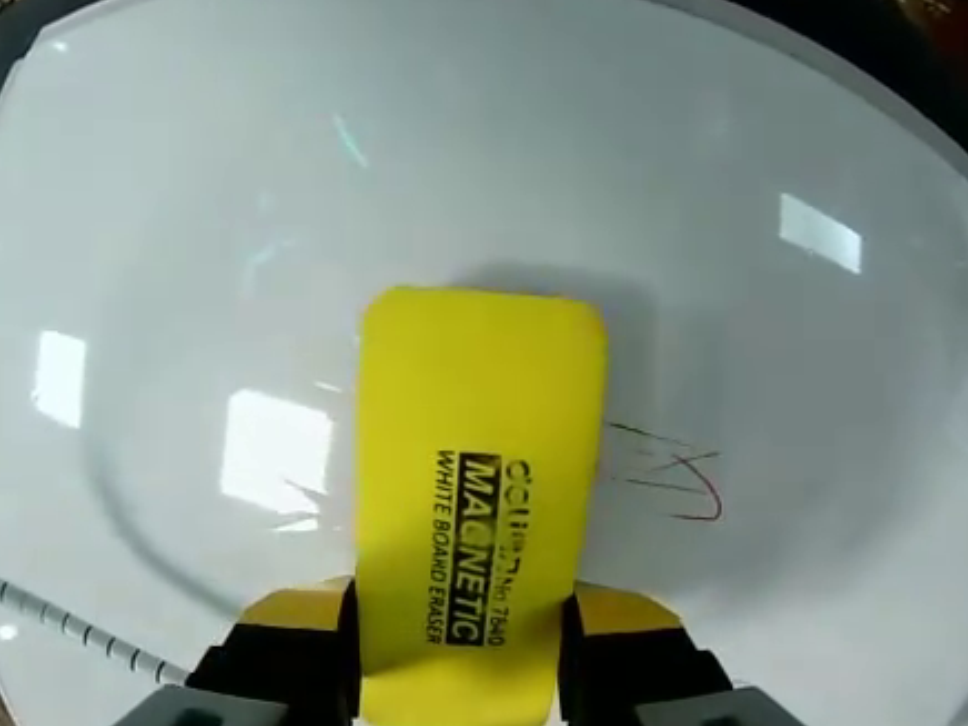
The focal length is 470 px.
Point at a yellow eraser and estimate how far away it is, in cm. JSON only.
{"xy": [480, 382], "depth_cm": 8.5}
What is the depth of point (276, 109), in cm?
12.1
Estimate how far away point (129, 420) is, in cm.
13.2
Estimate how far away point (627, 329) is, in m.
0.113
